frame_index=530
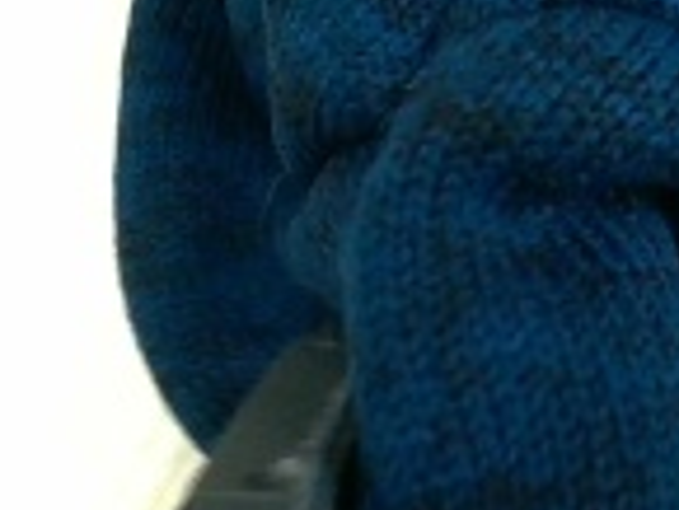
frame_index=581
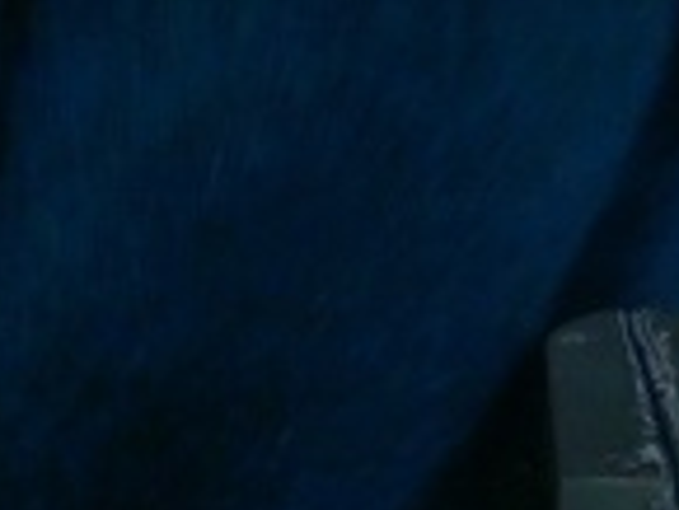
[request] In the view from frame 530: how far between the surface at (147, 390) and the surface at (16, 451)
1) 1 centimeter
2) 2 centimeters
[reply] 2
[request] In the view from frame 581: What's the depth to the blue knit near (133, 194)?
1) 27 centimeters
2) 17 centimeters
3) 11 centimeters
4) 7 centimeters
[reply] 3
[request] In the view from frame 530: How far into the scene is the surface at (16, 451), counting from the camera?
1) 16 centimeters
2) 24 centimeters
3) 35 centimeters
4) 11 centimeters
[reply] 1
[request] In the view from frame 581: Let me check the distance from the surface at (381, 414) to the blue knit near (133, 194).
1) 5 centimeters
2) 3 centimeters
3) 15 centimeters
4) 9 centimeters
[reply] 2
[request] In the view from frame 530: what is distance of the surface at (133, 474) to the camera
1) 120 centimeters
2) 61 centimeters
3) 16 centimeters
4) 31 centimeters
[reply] 3
